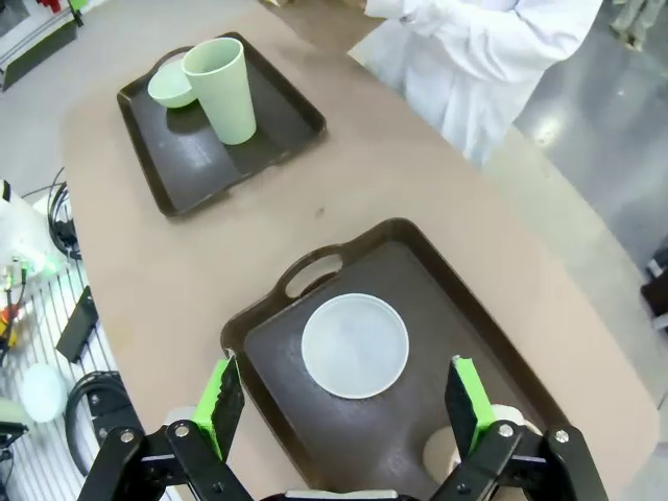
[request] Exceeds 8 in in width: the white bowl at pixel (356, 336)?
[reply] Nope.
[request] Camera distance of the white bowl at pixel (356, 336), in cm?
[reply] ~41.1 cm.
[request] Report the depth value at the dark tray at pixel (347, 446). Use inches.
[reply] ~15.7 in.
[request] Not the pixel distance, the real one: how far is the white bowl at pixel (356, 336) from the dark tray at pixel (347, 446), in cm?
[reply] ~13.0 cm.
